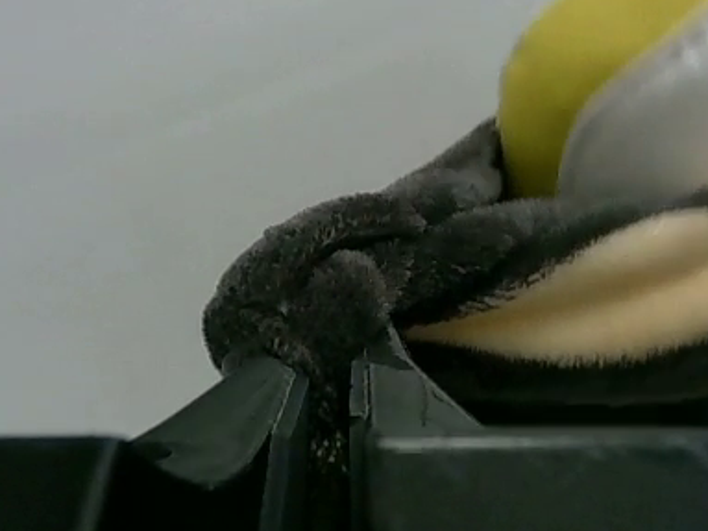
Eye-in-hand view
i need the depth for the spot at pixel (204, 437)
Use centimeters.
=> 8.1
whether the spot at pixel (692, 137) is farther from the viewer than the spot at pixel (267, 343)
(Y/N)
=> Y.
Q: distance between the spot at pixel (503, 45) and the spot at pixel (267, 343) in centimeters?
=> 63.4
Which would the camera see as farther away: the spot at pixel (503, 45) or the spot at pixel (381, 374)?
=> spot at pixel (503, 45)
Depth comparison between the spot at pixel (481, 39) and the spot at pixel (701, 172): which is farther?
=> spot at pixel (481, 39)
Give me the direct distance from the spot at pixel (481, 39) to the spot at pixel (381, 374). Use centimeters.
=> 62.7
